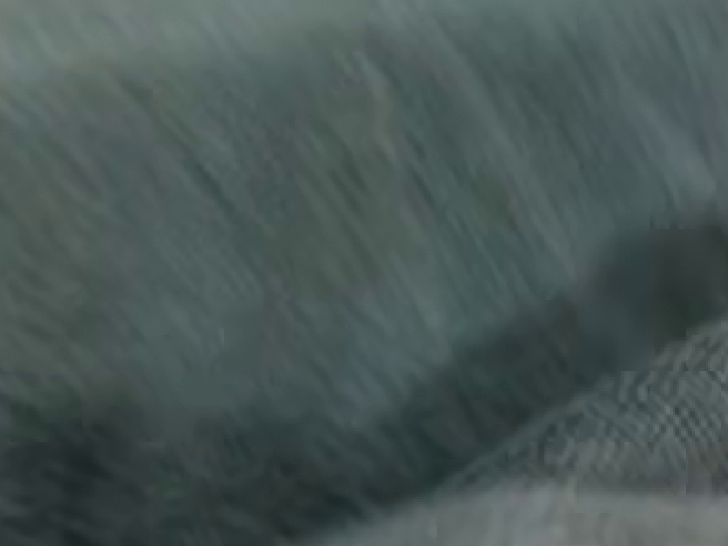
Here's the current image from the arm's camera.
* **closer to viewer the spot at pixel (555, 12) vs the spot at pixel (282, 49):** The spot at pixel (282, 49).
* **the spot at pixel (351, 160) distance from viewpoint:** 5 inches.
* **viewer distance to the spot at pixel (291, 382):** 5 inches.
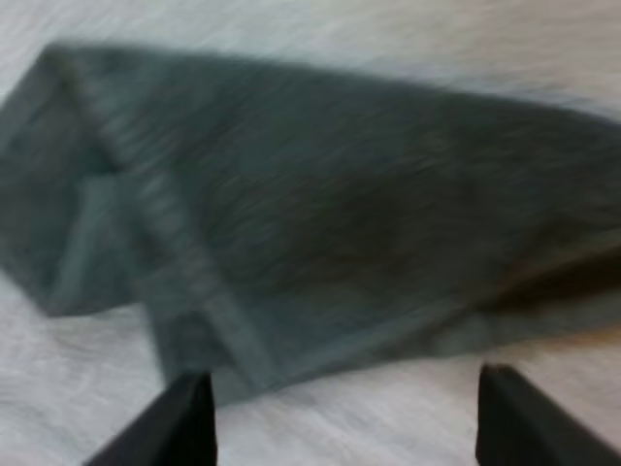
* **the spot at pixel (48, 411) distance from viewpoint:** 12 inches.
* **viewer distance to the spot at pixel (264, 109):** 11 inches.
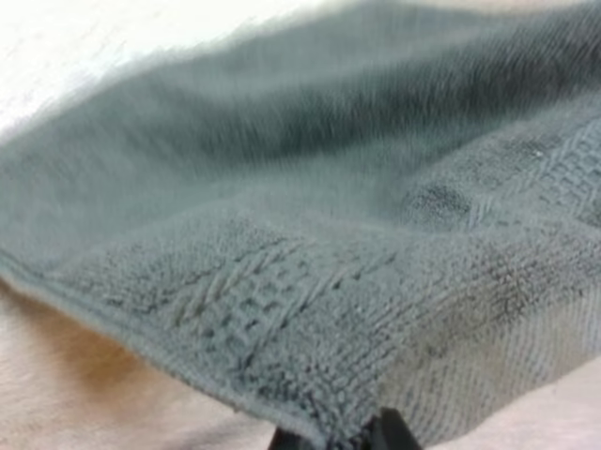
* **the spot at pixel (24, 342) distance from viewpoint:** 10 inches.
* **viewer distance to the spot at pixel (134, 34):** 11 inches.
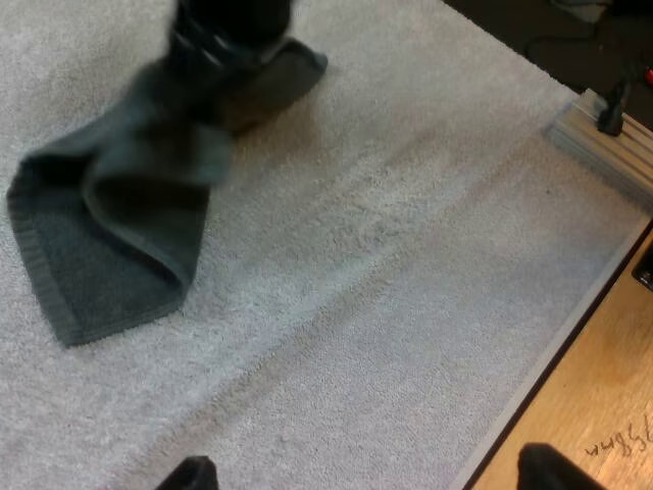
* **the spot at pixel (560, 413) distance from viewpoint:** 16 inches.
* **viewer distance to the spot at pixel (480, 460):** 15 inches.
